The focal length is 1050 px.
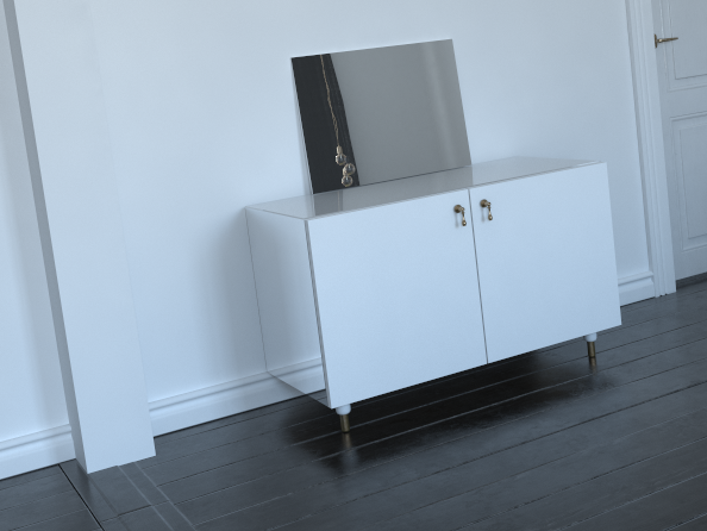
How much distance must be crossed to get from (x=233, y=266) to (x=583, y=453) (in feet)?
4.60

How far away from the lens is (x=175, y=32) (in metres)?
3.57

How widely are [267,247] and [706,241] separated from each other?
7.61 ft

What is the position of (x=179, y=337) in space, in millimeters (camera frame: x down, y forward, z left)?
(248, 3723, 610)

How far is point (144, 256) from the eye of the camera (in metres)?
3.63

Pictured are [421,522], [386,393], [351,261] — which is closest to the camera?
[421,522]

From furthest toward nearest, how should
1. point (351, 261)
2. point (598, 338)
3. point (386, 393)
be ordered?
point (598, 338) > point (386, 393) > point (351, 261)

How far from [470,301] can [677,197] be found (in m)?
1.67

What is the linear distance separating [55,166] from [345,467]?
1.29 m

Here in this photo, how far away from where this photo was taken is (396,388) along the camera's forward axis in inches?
138

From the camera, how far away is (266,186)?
3.80 metres

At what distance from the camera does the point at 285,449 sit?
3.44 metres

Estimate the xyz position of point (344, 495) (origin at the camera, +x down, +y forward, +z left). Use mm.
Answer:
(646, 3030, 24)

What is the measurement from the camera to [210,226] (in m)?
3.72

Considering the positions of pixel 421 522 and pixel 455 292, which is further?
pixel 455 292

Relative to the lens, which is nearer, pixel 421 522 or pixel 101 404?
pixel 421 522

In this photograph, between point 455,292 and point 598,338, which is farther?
point 598,338

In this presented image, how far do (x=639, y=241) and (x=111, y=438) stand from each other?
2.45m

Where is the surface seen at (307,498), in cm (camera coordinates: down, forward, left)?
(66, 305, 13)

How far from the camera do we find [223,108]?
369 cm

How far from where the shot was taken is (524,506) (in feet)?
9.24

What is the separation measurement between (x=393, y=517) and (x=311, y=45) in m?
1.77

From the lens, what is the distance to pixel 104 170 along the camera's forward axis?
10.9 feet
